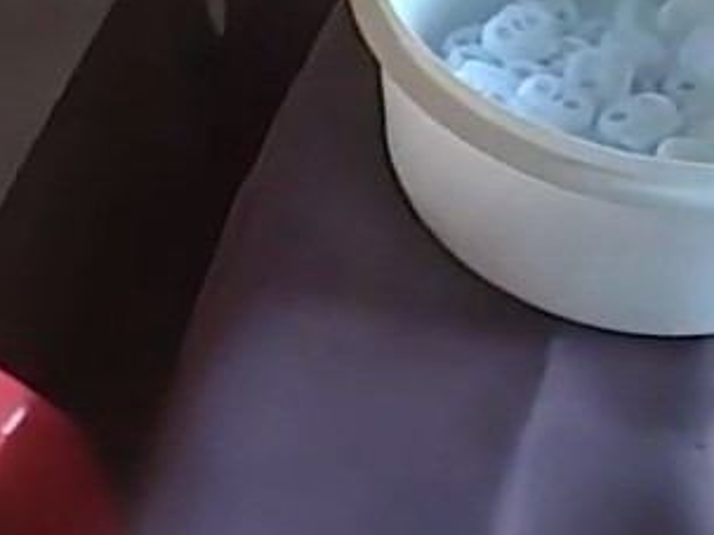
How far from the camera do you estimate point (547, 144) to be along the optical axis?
28.9 centimetres

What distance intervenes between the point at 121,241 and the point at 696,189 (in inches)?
19.72

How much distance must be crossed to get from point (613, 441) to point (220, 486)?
0.096 metres

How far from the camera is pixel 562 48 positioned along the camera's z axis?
0.389 m

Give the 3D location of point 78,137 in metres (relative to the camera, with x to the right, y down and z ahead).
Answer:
(-0.149, -0.070, 0.711)

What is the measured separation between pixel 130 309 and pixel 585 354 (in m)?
0.450

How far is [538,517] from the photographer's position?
31.0 cm

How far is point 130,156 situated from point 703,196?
19.47 inches

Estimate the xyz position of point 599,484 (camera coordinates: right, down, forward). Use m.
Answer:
(0.058, 0.051, 0.314)

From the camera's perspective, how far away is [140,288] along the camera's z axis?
29.55 inches

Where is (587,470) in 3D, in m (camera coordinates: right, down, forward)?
(0.055, 0.048, 0.317)

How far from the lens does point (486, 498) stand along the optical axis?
1.028ft

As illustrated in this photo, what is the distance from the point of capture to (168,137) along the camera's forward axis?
2.429ft

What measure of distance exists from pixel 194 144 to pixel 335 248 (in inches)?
15.76

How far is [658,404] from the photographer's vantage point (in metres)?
0.326

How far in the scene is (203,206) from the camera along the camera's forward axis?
0.754m

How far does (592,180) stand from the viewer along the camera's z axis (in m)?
0.287
